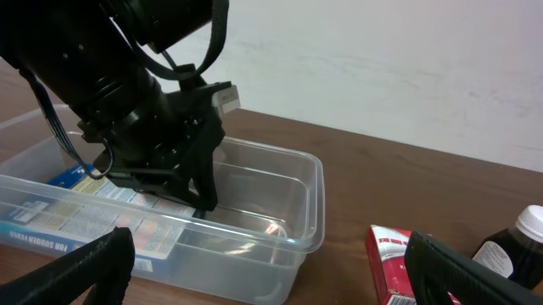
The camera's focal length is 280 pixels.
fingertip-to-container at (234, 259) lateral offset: 2.8 centimetres to the left
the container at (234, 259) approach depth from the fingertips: 9.3 centimetres
